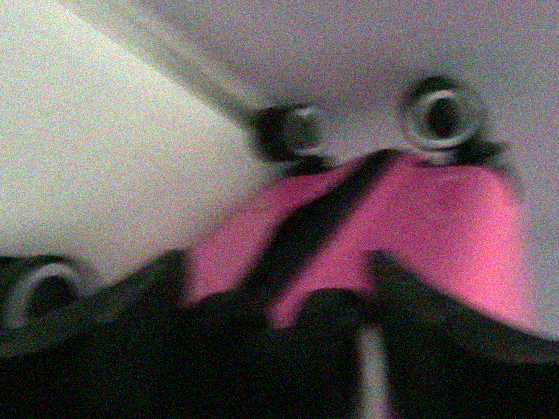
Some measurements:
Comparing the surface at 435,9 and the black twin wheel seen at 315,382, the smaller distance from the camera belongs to the black twin wheel seen at 315,382.
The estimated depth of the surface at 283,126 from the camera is 416 millimeters.
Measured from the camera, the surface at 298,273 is 236 millimeters away.
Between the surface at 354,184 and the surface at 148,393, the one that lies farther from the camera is the surface at 354,184.
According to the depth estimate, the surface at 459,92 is 333 millimeters from the camera.
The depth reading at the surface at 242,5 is 311 millimeters.
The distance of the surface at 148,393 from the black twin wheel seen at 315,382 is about 41 millimeters.
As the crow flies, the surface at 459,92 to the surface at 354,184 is 113 millimeters.
